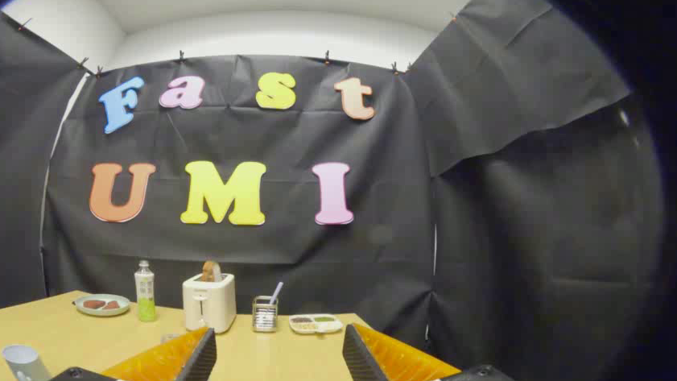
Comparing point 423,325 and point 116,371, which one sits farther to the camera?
point 423,325

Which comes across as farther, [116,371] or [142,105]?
[142,105]

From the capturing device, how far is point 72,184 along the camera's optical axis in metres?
0.716

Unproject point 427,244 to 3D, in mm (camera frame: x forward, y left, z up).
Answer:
(997, -373, -236)

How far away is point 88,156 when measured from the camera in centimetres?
78.7

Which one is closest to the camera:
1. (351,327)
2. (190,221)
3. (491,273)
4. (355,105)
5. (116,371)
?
(116,371)

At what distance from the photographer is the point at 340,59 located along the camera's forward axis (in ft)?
4.258

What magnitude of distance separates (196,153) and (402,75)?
1.161m

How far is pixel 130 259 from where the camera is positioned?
2.430 ft

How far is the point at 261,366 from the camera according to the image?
0.393m

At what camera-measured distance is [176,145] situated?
3.106 feet

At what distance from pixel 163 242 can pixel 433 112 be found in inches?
51.22

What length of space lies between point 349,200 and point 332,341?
24.33 inches

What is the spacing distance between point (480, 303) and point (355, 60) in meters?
1.454

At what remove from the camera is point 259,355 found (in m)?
0.450

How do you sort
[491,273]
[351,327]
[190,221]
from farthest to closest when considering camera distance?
[190,221], [491,273], [351,327]

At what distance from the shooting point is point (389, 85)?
125.3 cm

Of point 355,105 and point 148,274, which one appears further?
point 355,105

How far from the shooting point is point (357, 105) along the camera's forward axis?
1183 millimetres

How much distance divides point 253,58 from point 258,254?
45.23 inches

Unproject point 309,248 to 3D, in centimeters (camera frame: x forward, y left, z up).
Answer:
(95.4, 10.6, -25.0)

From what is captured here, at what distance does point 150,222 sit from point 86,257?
0.383m

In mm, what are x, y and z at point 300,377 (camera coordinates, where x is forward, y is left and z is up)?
(364, 50, -401)
